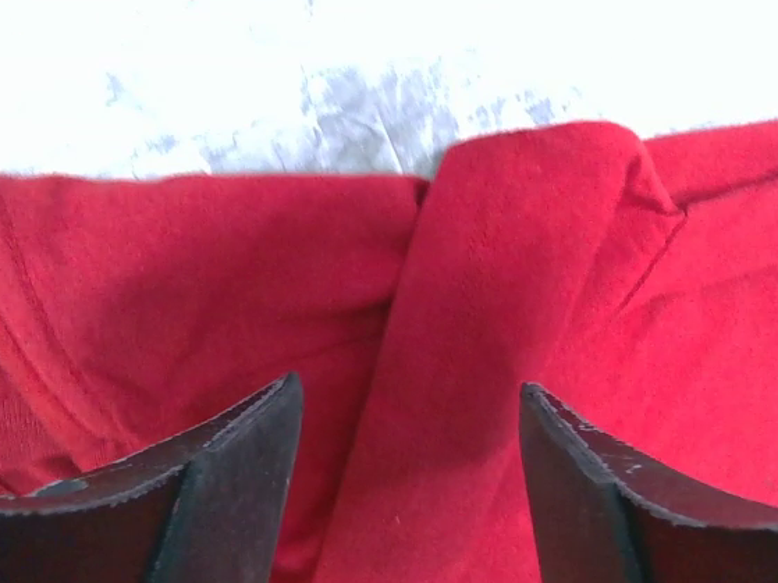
**Question:** Does the red cloth at (681, 283) appear on the left or right relative to the tool tip? Answer in a sentence.
**Answer:** The red cloth at (681, 283) is positioned to the gripper's right.

**Question:** Robot, how far forward along the gripper's axis is the red cloth at (681, 283) from your fingertips? Answer in centimeters. Roughly is fine. Answer in a sentence.
**Answer:** In the pointing direction, the distance still to close between the jaws and the red cloth at (681, 283) is 6 cm.

